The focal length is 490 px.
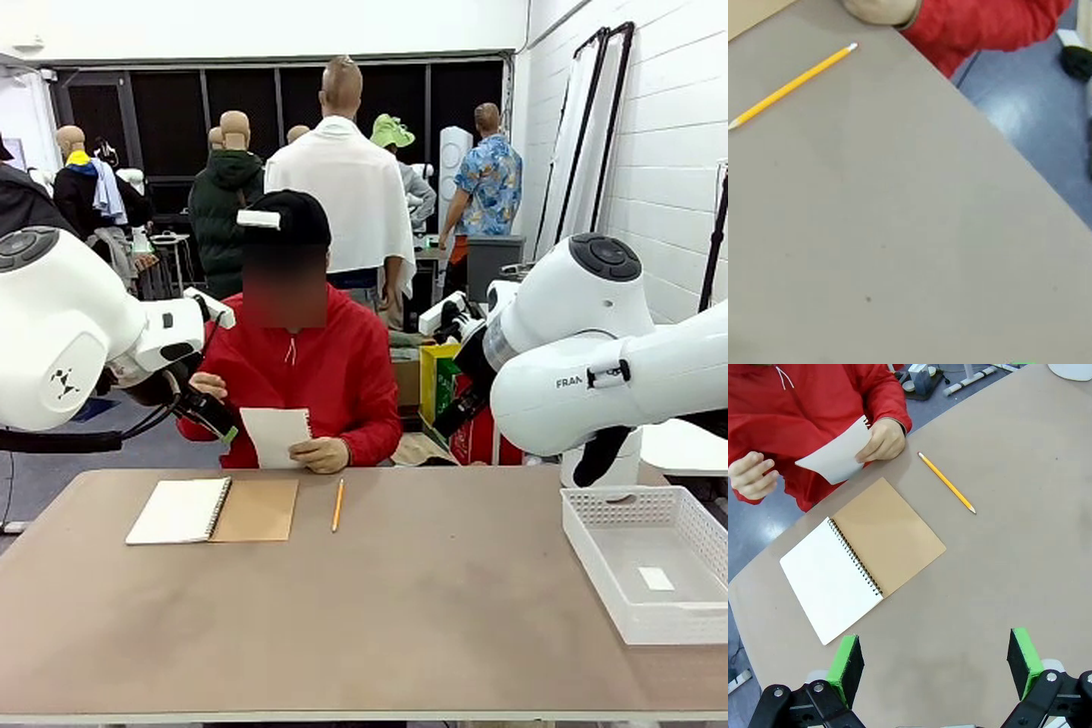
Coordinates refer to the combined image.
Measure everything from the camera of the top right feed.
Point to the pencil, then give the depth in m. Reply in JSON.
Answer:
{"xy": [791, 85], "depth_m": 0.478}

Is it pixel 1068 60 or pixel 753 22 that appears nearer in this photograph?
pixel 753 22

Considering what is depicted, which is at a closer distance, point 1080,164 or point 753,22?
point 753,22

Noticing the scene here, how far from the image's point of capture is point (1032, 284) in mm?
502

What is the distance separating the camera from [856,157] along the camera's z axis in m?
0.482

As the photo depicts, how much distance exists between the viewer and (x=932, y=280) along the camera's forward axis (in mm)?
462

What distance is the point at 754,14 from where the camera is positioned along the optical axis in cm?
50.3

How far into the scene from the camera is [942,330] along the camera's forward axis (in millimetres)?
445

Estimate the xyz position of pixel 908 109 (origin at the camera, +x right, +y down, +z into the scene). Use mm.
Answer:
(-1, -77, 528)

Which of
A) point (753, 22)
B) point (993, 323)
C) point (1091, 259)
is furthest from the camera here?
point (1091, 259)

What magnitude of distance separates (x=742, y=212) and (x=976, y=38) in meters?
0.358

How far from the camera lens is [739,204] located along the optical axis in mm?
420

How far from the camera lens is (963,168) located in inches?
20.67

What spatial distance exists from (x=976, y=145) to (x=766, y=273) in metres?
0.267

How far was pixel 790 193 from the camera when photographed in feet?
1.451

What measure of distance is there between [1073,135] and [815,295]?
1676mm

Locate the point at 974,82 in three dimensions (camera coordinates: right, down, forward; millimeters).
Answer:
(238, -369, 1806)

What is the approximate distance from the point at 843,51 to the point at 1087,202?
1.485m
